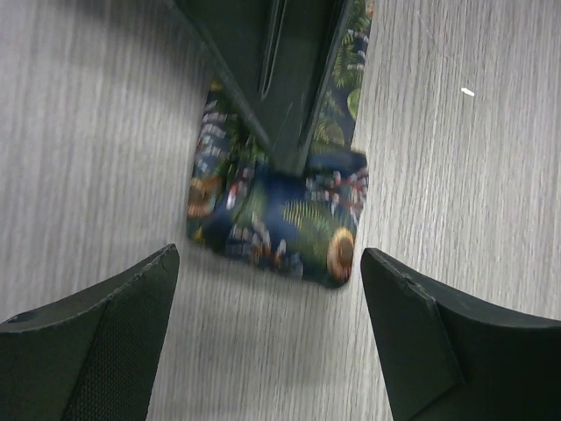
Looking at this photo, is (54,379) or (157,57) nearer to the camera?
(54,379)

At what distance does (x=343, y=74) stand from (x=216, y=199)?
0.293 feet

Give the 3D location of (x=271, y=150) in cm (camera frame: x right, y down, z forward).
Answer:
(-0.4, -2.5, 14.0)

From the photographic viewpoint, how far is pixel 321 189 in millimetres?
146

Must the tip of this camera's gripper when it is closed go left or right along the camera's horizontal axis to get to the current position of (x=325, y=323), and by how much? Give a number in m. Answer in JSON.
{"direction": "right", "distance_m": 0.026}

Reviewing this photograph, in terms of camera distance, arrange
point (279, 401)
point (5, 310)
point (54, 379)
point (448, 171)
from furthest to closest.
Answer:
point (448, 171)
point (279, 401)
point (5, 310)
point (54, 379)

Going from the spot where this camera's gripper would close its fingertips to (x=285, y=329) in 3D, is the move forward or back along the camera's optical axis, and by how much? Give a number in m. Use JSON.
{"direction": "forward", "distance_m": 0.019}

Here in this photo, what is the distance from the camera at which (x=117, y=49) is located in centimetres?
15.5

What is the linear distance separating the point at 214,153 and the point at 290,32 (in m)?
0.060

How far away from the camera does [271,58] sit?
0.405 feet

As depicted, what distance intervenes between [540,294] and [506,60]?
5.43 inches

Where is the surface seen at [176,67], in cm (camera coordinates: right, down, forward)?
(-4.9, -6.8, 16.1)

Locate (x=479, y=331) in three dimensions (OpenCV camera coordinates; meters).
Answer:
(0.039, 0.023, 0.067)

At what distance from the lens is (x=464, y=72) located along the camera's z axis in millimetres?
193

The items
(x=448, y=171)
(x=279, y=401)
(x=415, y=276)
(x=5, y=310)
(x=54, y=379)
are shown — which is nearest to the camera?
(x=54, y=379)

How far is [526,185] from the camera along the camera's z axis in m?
0.200

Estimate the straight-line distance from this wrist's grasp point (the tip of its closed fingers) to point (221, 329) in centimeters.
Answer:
4.6

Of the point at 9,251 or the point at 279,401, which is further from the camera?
the point at 279,401

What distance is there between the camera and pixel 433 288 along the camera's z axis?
98 millimetres

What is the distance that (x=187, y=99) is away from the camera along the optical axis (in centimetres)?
16.1

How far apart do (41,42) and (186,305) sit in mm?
133

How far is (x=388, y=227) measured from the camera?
7.13 inches

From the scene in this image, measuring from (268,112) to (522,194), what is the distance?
16.3 cm

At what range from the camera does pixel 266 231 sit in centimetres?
14.3

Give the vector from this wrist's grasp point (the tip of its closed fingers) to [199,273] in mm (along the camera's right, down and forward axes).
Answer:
(-35, 10, 11)

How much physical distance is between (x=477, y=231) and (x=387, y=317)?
0.350 feet

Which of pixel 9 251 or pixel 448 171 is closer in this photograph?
pixel 9 251
